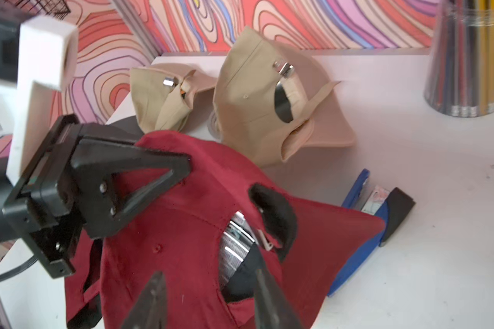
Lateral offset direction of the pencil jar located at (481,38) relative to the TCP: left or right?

Right

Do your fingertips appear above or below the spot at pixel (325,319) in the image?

Above

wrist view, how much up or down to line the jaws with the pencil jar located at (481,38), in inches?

Up 2.0 inches

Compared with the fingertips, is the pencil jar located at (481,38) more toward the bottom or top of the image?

Top

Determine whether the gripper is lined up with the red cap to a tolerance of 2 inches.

No

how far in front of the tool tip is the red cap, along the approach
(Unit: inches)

4.1 inches

